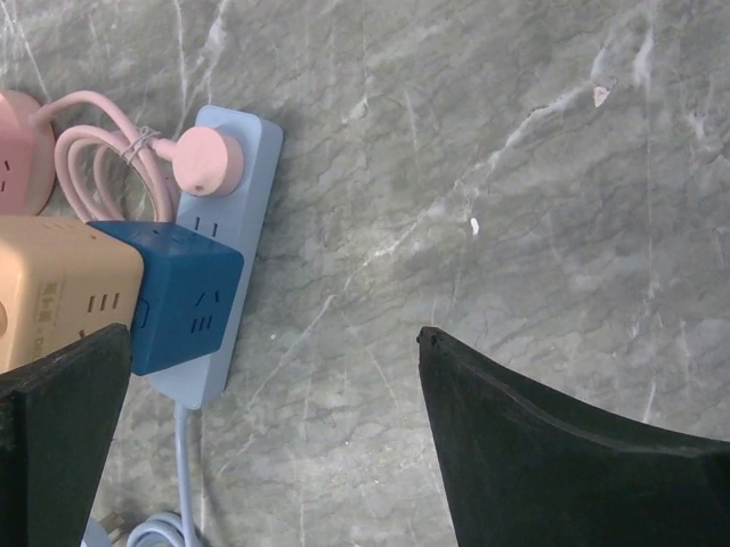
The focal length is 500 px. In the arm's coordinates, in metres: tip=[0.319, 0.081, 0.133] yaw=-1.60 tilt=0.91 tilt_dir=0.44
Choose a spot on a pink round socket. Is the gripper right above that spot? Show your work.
Pink round socket: at (207, 158)
Spot straight below the gripper: (400, 288)
Offset right in the image ~ -0.087 m
Offset up in the image ~ 0.066 m
Image right, in the arm's axes = (cos(yaw), sin(yaw)) = (cos(-1.60), sin(-1.60)) = (-0.029, -1.000)
Image up, in the arm's axes = (-sin(yaw), cos(yaw)) = (1.000, -0.029)
Move = offset right * image right + offset up * image up = -0.087 * (-0.029, -1.000) + 0.066 * (1.000, -0.029) = (0.069, 0.085) m
New position = tip + move = (0.319, 0.081) + (0.069, 0.085) = (0.388, 0.166) m
Distance to move = sqrt(0.069**2 + 0.085**2) = 0.109 m
Lined up (within 0.02 m)? 0.109 >= 0.02, so no
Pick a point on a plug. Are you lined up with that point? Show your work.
Plug: at (39, 279)
Spot straight below the gripper: (400, 288)
Offset right in the image ~ -0.084 m
Offset up in the image ~ 0.014 m
Image right, in the arm's axes = (cos(yaw), sin(yaw)) = (cos(-1.60), sin(-1.60)) = (-0.029, -1.000)
Image up, in the arm's axes = (-sin(yaw), cos(yaw)) = (1.000, -0.029)
Move = offset right * image right + offset up * image up = -0.084 * (-0.029, -1.000) + 0.014 * (1.000, -0.029) = (0.016, 0.084) m
New position = tip + move = (0.319, 0.081) + (0.016, 0.084) = (0.335, 0.165) m
Distance to move = sqrt(0.016**2 + 0.084**2) = 0.086 m
Lined up (within 0.02 m)? 0.086 >= 0.02, so no
